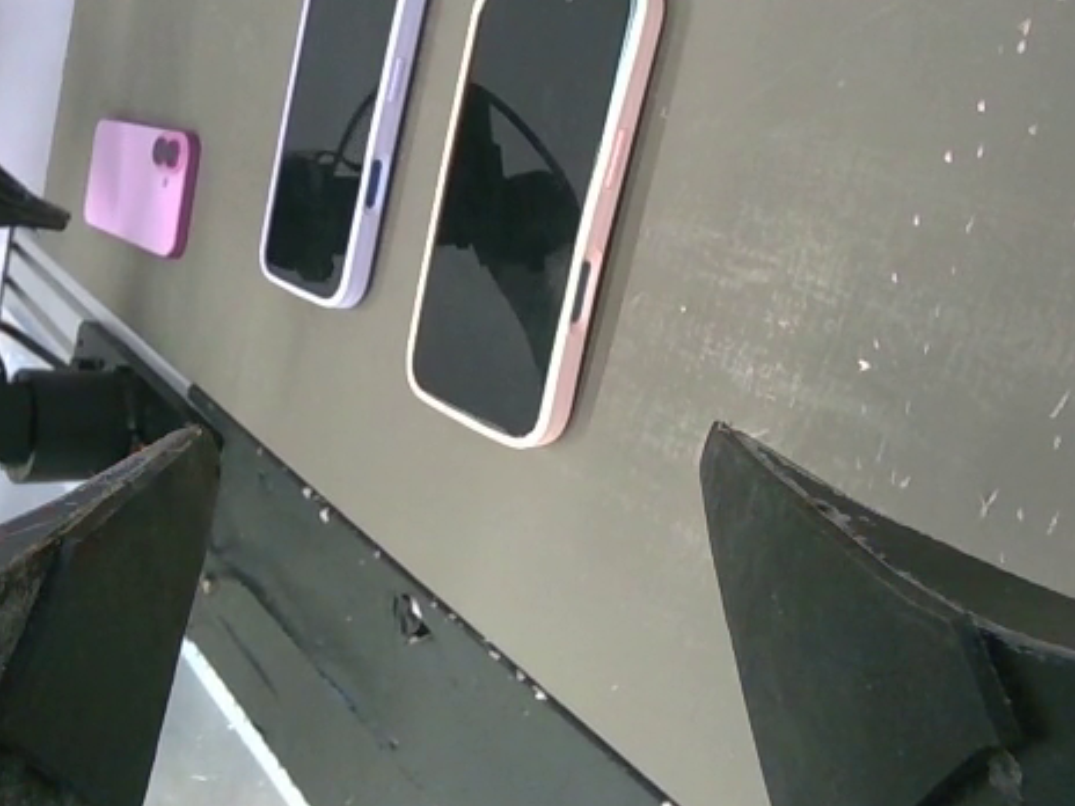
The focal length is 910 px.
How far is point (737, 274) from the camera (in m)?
0.25
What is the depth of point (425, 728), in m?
0.33
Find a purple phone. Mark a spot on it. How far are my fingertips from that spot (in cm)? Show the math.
Where the fingertips would meet: at (458, 448), depth ≈ 14.9 cm
Purple phone: at (144, 167), depth ≈ 53.3 cm
Forward = object depth - fingertip depth = 53.3 - 14.9 = 38.4 cm
Right of the fingertips ≈ -19.5 cm
Down from the fingertips ≈ -11.3 cm
Total distance = sqrt(forward^2 + right^2 + down^2) = sqrt(38.4^2 + (-19.5)^2 + (-11.3)^2) = 44.5 cm
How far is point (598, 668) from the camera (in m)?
0.27
